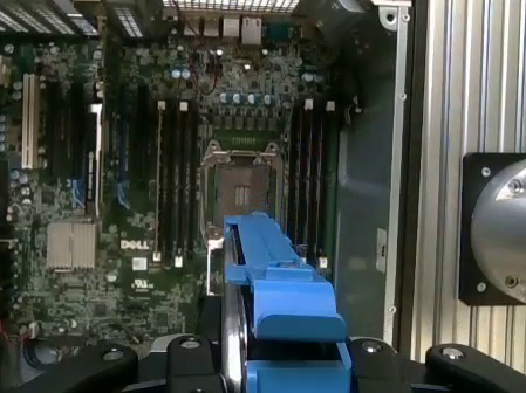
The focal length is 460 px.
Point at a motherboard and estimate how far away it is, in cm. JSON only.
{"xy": [134, 144], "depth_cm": 43.1}
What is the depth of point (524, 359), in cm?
48.5
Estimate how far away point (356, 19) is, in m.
0.319
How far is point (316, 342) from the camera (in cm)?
9.9
